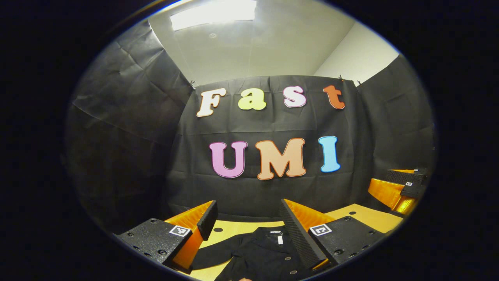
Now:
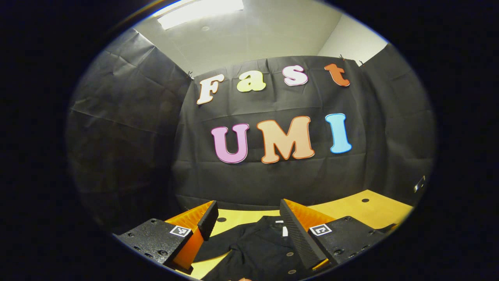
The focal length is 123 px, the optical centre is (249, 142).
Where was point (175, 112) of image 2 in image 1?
[174, 122]
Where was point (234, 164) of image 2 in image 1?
[230, 178]
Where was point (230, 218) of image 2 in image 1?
[227, 229]
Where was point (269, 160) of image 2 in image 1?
[265, 177]
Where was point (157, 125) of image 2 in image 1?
[157, 134]
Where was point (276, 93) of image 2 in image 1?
[275, 113]
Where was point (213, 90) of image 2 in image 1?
[214, 104]
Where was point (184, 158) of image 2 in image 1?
[180, 168]
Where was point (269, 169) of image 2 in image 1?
[263, 185]
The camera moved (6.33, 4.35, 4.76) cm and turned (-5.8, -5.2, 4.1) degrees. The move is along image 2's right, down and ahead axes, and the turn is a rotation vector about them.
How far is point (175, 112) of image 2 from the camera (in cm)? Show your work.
Same point in image 1: (174, 122)
Lens distortion: too large to triangulate
Depth by eye: about 91.1 cm
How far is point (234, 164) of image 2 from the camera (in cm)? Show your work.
Same point in image 1: (230, 178)
Lens distortion: too large to triangulate
Depth by eye: about 80.6 cm
